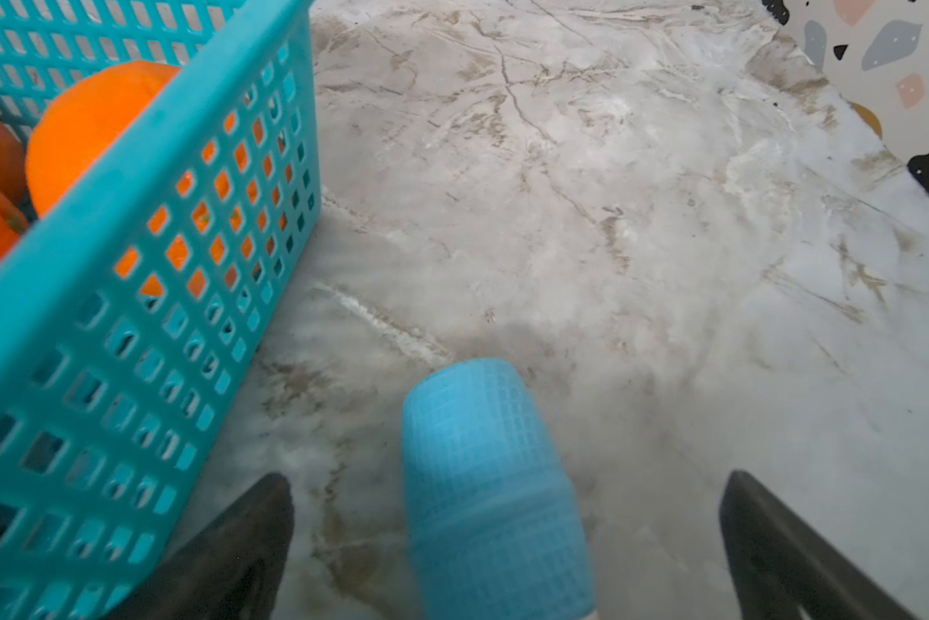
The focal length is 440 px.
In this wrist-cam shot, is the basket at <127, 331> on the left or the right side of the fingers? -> Should be left.
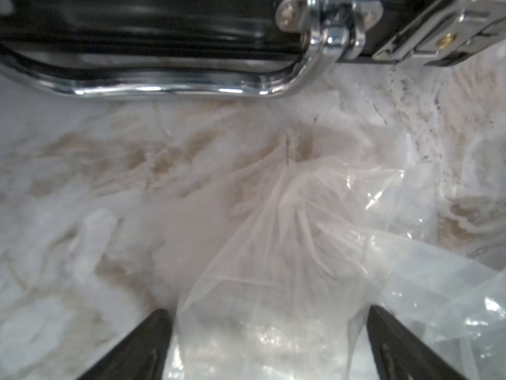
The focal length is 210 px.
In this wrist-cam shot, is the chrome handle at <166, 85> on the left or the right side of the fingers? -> Should be left.
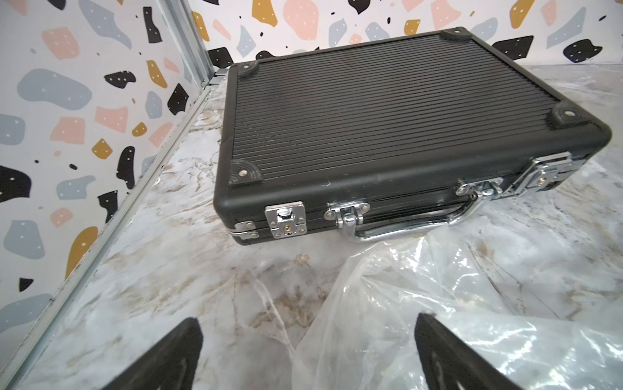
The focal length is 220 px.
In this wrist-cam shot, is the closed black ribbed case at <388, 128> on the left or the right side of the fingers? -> Should be right.
